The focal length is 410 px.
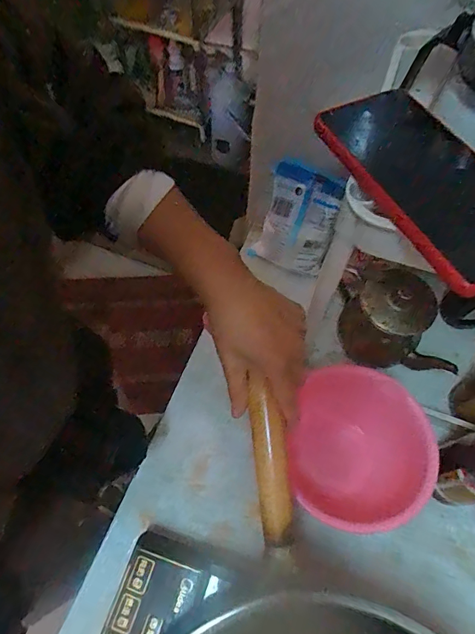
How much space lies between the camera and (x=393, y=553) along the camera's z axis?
0.440 metres

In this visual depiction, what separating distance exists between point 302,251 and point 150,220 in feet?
0.879

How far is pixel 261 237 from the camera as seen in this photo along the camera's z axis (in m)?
0.569

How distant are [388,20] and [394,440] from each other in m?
0.379

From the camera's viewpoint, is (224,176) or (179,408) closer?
(179,408)

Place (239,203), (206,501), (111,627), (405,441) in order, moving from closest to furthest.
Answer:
1. (111,627)
2. (405,441)
3. (206,501)
4. (239,203)

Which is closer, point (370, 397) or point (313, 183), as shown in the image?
point (370, 397)

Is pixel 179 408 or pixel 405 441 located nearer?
pixel 405 441

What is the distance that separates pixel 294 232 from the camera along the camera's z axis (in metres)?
0.538

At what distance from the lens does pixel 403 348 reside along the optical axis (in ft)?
1.601

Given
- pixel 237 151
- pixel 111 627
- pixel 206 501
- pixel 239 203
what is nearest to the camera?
pixel 111 627

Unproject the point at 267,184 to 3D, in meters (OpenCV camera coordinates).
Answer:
(0.039, -0.169, 0.525)

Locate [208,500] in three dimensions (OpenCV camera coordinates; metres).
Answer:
(-0.032, 0.206, 0.463)

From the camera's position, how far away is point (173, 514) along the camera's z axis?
1.487 ft

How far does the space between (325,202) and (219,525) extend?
387 mm

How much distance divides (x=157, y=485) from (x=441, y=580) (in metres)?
0.316

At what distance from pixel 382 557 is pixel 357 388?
182 mm

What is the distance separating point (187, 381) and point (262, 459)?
19.4 cm

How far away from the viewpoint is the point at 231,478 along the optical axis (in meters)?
0.474

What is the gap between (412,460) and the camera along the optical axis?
16.21 inches

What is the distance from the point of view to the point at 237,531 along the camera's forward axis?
1.463ft

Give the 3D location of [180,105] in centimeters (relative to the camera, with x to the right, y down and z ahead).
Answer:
(-7.1, -26.6, 51.8)

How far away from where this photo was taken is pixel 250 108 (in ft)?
1.552
